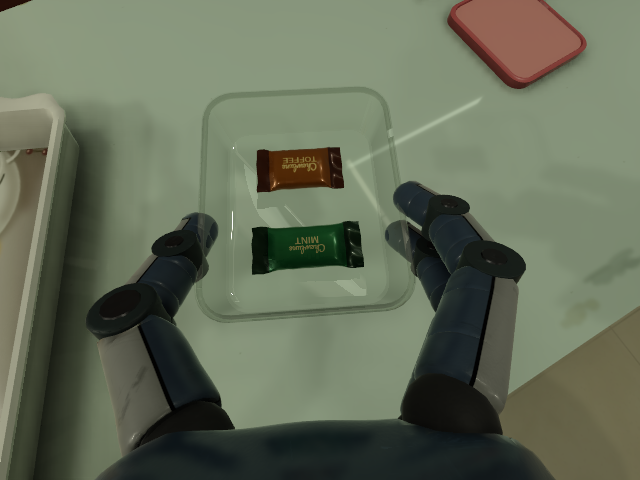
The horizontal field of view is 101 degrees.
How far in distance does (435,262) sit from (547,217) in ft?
0.578

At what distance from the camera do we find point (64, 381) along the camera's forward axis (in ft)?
0.591

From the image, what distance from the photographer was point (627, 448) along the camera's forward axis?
529mm

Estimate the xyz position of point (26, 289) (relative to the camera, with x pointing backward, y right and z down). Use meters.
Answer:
(-0.164, -0.182, 0.031)

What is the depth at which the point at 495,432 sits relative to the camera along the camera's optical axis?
0.042 meters

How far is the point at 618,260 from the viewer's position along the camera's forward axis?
0.653 feet

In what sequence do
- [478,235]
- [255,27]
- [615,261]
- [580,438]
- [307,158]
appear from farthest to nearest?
[580,438] > [255,27] > [615,261] > [307,158] > [478,235]

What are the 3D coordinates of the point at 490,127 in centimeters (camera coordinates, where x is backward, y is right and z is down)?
(-22.8, 14.7, -9.7)

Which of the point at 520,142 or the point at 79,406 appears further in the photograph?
the point at 520,142

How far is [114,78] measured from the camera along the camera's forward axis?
0.242 metres

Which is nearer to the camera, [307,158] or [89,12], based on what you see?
[307,158]

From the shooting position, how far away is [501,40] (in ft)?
0.796

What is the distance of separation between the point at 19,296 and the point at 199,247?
0.652 ft

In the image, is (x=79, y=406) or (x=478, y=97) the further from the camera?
(x=478, y=97)

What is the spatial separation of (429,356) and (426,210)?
0.058 m

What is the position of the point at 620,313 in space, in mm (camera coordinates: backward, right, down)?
(-190, 215, 53)

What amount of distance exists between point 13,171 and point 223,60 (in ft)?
0.647

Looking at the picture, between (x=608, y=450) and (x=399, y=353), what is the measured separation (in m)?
0.711

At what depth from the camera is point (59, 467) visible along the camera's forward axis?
0.168 metres

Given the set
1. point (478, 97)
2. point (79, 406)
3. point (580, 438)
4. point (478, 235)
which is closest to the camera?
point (478, 235)

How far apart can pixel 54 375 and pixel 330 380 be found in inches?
7.43

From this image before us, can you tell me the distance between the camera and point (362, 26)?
0.256 meters

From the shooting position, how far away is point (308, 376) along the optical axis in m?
0.180
